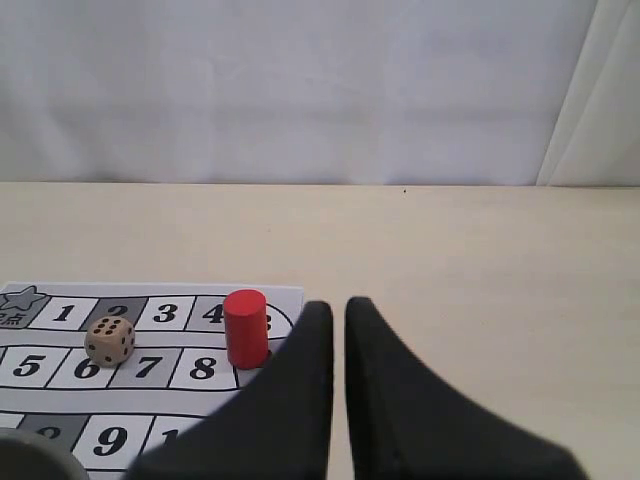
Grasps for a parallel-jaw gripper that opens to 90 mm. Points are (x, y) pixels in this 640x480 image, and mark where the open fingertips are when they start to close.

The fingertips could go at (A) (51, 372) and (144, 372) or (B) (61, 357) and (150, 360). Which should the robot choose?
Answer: B

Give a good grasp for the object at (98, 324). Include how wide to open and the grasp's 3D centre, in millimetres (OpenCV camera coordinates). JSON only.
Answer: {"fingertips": [[80, 347], [143, 350]], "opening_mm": 52, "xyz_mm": [-171, 106, 409]}

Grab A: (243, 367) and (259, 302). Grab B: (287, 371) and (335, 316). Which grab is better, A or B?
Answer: A

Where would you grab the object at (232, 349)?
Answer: [[211, 335], [279, 329]]

